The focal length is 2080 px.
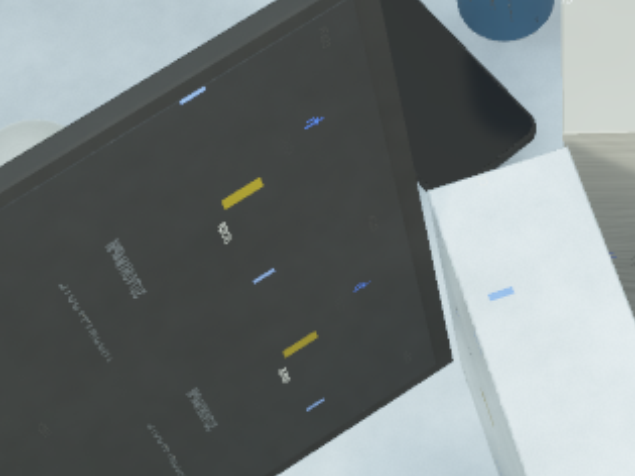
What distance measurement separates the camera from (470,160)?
1.088 metres

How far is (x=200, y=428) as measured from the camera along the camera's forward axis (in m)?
0.854

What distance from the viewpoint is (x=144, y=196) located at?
2.216 ft

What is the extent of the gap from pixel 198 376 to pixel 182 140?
0.173 m

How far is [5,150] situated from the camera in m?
1.061

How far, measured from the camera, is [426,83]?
111.0 cm

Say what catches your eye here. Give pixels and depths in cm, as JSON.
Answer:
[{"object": "box", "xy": [569, 402], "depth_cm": 81.6}]

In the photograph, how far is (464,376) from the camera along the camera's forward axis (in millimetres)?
1047

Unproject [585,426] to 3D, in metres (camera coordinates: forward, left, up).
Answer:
(0.812, -0.105, -0.073)

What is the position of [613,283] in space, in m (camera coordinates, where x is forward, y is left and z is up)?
(0.834, -0.119, -0.018)

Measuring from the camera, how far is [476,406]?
1.022m

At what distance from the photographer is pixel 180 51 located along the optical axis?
1.147 m
